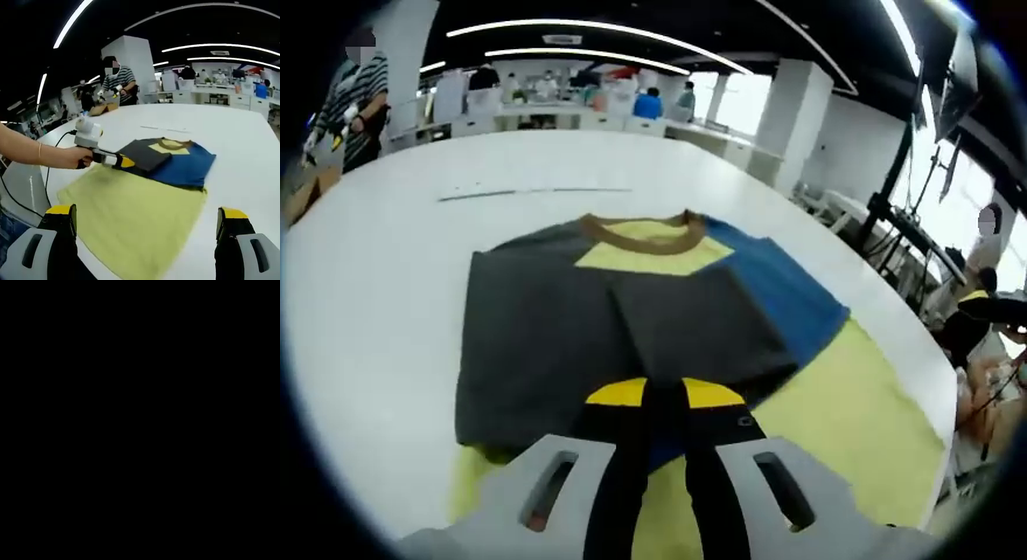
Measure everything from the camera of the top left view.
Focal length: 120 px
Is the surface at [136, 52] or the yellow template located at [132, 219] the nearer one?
yellow template located at [132, 219]
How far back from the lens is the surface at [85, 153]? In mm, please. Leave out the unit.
288
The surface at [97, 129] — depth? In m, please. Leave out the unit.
0.310
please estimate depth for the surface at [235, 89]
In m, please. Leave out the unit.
1.582
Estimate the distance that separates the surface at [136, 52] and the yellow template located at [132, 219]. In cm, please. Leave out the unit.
379.8
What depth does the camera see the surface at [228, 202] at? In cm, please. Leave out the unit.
17.9
